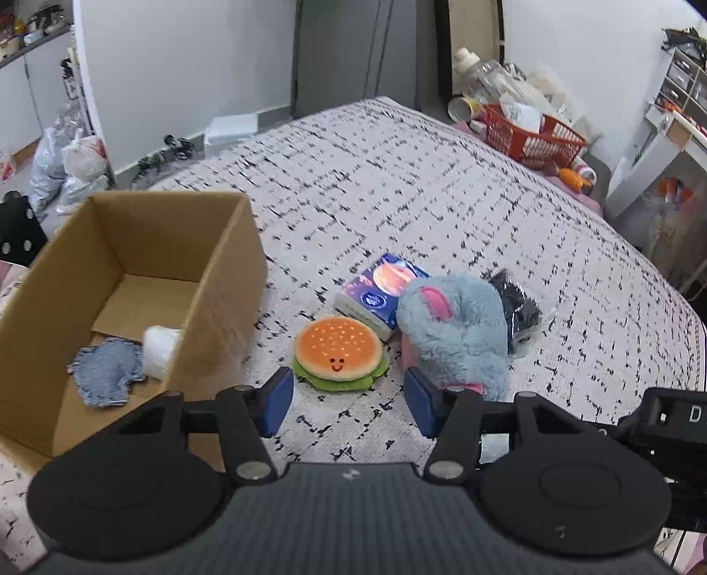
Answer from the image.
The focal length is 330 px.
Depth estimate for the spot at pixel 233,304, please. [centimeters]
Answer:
18.5 cm
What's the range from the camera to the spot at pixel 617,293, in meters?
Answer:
0.300 m
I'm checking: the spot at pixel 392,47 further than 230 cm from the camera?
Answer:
No
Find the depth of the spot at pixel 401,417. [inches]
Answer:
8.1 in
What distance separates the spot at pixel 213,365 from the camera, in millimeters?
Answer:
160 mm
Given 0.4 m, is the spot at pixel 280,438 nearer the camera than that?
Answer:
Yes
